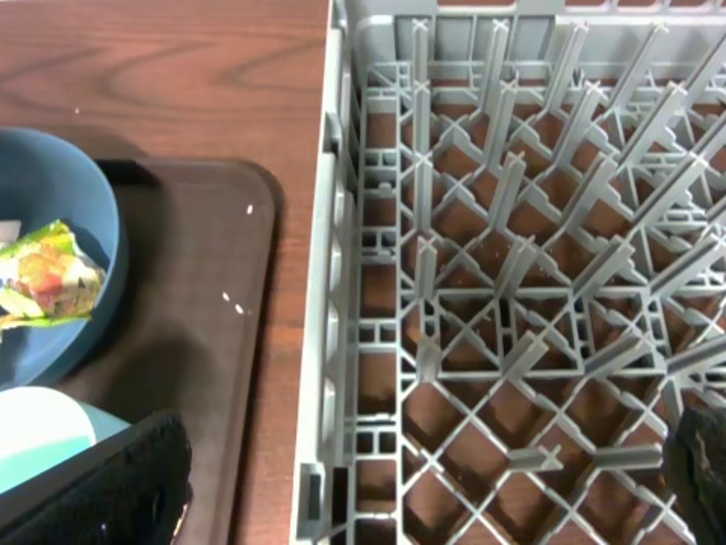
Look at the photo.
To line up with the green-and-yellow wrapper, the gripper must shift left.
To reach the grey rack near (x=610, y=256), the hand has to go right.
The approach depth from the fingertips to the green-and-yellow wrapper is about 21.3 cm.
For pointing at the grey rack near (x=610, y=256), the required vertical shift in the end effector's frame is down.
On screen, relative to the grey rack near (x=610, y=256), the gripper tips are lower.
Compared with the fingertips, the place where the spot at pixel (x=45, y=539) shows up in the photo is lower.
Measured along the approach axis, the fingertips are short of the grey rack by 17.7 cm.
